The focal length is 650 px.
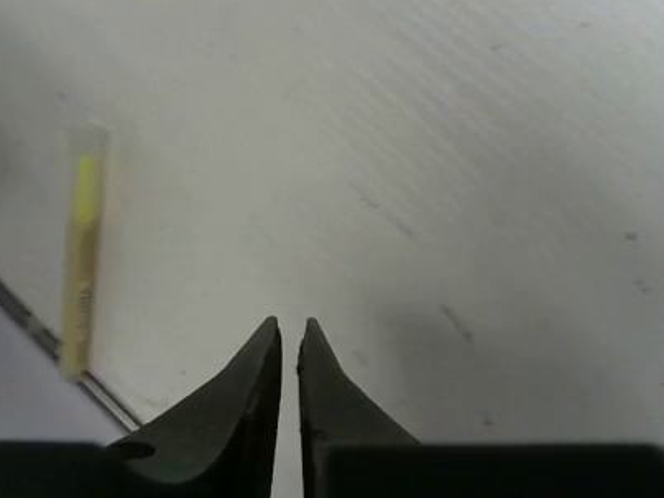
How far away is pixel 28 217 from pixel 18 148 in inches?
1.20

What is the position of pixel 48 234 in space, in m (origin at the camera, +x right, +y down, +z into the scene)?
(-0.125, -0.006, 0.280)

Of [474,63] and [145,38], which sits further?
[145,38]

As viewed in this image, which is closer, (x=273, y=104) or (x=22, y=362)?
(x=273, y=104)

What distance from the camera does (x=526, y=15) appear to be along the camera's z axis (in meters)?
0.185

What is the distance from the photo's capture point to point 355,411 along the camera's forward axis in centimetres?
9.2

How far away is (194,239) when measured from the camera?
25.0 centimetres

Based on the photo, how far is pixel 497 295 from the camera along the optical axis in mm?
210

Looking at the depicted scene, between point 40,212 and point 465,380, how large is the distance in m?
0.193

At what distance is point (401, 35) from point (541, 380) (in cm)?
12.0

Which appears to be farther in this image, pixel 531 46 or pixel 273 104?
pixel 273 104

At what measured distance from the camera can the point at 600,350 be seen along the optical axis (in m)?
0.203

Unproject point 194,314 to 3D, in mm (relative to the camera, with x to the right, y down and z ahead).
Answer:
(-56, 27, 261)

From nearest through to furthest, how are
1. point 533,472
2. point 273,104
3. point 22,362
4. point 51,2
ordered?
point 533,472
point 273,104
point 51,2
point 22,362

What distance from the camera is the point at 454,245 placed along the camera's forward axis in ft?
0.694

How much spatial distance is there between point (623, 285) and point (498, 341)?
0.140 ft

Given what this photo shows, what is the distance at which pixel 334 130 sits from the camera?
0.216 m

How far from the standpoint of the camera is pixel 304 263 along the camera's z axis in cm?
23.5

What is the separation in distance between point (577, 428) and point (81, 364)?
210mm

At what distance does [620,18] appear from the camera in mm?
176

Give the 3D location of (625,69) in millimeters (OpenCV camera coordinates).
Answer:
(81, -49, 179)

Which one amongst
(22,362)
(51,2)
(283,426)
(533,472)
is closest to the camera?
(533,472)

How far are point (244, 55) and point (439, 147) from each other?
0.244ft
